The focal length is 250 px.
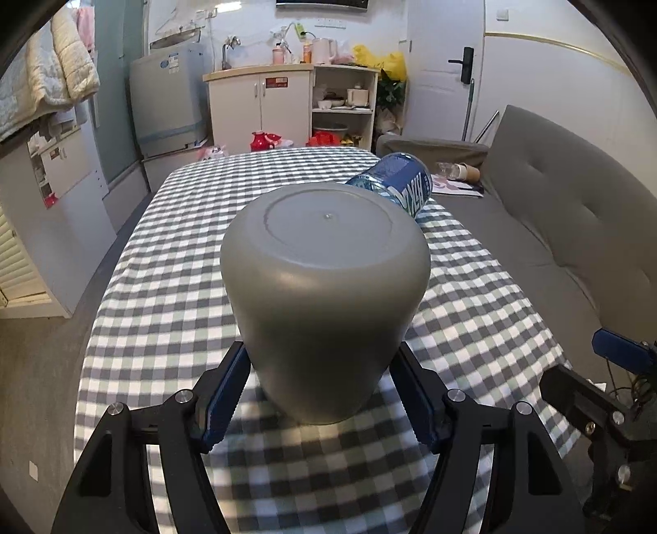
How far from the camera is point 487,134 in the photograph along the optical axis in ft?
3.038

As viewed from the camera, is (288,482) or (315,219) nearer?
(315,219)

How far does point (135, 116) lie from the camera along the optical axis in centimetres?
113.0

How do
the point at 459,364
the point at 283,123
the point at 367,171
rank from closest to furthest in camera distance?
the point at 459,364
the point at 367,171
the point at 283,123

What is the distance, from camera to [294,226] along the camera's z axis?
0.070 m

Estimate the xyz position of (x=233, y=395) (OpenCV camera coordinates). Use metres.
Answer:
(-0.033, 0.044, 0.087)

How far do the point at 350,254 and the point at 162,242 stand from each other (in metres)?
0.246

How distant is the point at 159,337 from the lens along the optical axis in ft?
0.501

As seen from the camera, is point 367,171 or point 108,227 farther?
point 108,227

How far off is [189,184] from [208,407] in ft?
1.220

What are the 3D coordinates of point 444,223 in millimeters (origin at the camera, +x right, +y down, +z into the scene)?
(147, -68, 266)

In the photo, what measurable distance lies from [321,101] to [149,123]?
1.278 meters

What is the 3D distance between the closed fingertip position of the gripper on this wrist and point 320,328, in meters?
0.075

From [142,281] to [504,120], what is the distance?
1.313 m

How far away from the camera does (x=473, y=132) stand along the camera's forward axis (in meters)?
1.040

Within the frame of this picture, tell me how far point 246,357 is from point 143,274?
0.167m

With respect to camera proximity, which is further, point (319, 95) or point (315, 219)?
point (319, 95)

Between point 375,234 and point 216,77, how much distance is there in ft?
6.203

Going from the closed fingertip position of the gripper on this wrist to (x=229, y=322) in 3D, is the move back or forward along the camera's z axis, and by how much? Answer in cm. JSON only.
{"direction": "forward", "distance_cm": 3.7}

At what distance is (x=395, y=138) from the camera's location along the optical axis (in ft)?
2.852

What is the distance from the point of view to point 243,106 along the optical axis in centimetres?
138.1

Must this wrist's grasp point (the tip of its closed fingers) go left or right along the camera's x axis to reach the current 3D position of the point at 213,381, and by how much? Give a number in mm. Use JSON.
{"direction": "left", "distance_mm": 38}

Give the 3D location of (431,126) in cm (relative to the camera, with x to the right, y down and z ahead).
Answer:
(79.4, -108.8, 140.9)

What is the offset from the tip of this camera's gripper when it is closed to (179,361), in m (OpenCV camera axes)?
(-0.091, 0.018, 0.011)

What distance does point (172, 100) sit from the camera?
114.1 centimetres

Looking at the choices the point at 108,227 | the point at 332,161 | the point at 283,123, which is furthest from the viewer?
the point at 283,123

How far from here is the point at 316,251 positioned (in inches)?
2.48
